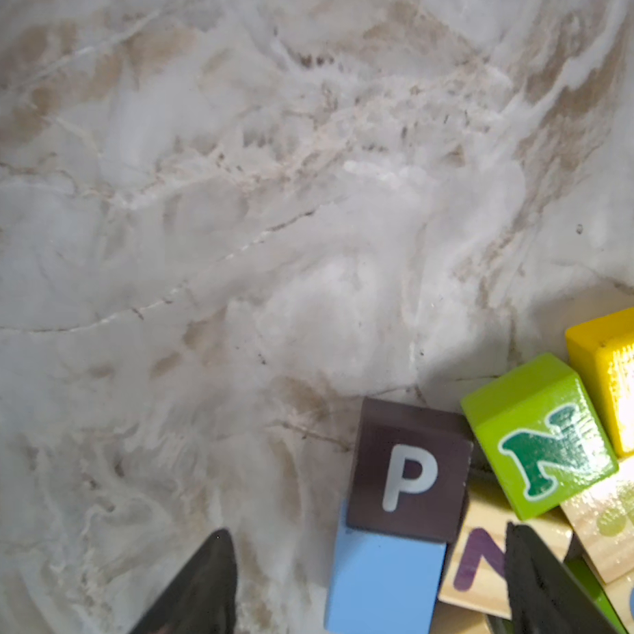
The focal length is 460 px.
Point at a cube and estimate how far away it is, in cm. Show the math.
Location: (413, 443)
Edge pixels: (355, 462), (465, 480)
Size in pixels = sqrt((465 - 355)**2 + (480 - 462)**2) = 111 px
True size ~ 3.0 cm
Distance = focal length * true size / size in pixels = 460 * 3.0 / 111 = 12.4 cm
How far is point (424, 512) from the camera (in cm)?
12.3
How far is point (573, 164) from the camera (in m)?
0.125
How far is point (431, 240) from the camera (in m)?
0.127
